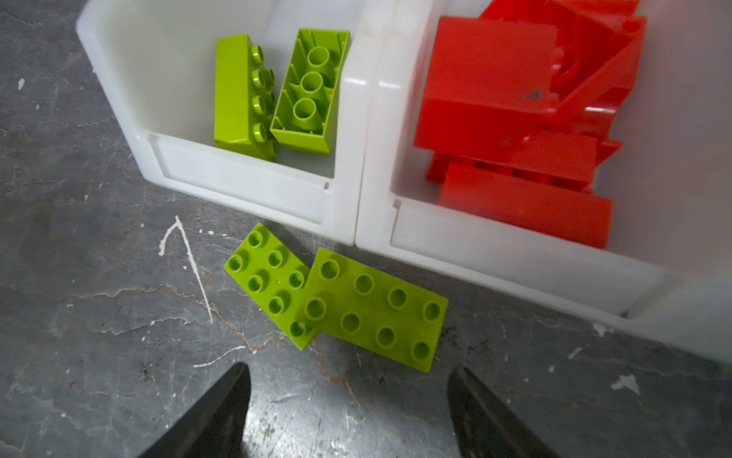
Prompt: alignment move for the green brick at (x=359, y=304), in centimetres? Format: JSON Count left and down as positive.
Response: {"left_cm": -0.5, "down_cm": -0.9}

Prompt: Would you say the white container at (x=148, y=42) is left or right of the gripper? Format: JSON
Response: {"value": "left"}

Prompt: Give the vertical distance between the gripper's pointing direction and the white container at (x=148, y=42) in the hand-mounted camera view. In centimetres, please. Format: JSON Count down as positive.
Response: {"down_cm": -10.6}

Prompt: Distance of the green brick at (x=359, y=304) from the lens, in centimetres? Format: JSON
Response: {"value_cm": 11.3}

